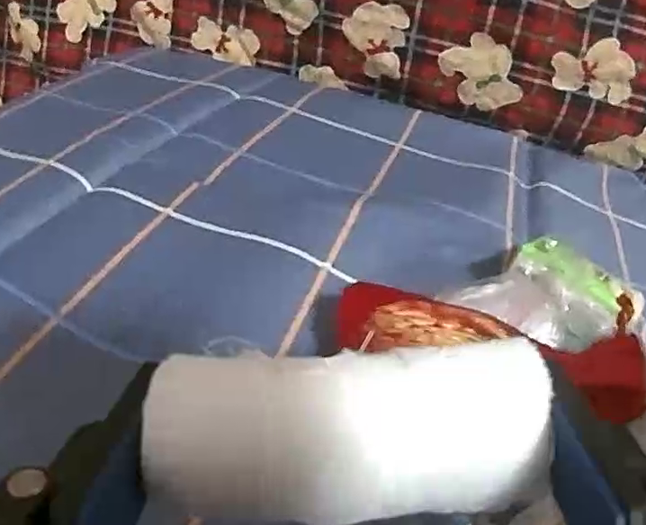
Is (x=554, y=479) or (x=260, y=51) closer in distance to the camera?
(x=554, y=479)

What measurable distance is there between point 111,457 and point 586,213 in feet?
1.235

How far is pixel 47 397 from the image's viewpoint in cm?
17.7

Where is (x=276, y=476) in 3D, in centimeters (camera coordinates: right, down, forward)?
(-0.8, 3.7, 9.0)

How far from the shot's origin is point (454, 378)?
0.097 metres

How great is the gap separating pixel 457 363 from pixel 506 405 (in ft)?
0.042

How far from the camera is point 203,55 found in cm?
51.5

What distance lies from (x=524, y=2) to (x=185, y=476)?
429mm

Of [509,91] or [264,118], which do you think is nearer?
[264,118]

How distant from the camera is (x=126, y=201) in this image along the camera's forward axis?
11.19 inches

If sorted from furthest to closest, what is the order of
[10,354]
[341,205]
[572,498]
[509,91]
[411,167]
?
1. [509,91]
2. [411,167]
3. [341,205]
4. [10,354]
5. [572,498]

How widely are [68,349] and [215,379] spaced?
0.128m

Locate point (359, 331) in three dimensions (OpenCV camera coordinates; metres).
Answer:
(0.013, 0.025, 0.198)

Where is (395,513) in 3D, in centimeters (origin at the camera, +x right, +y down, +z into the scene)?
(1.3, 4.6, 9.3)

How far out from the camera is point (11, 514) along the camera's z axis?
6.6 centimetres

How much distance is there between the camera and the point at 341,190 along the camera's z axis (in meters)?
0.336

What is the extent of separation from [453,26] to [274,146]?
0.625 ft

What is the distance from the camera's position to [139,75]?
1.455ft

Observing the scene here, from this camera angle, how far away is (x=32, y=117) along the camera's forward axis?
0.345 metres

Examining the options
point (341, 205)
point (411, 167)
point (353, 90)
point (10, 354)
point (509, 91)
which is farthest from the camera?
point (353, 90)

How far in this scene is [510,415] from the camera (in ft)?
0.302

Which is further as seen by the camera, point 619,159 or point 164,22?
point 164,22

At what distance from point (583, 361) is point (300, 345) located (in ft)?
0.365
